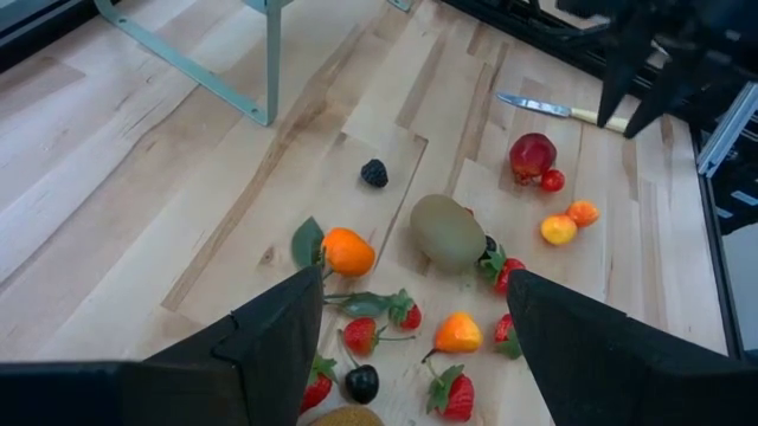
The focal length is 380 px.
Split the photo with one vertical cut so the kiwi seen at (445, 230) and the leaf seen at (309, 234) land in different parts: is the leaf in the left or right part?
Left.

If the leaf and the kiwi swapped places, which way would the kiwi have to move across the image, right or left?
Left.

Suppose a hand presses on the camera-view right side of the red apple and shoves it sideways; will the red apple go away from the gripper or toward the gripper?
Toward the gripper.

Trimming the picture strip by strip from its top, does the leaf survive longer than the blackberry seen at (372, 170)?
Yes.

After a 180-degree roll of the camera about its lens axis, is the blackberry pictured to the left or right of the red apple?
Right.

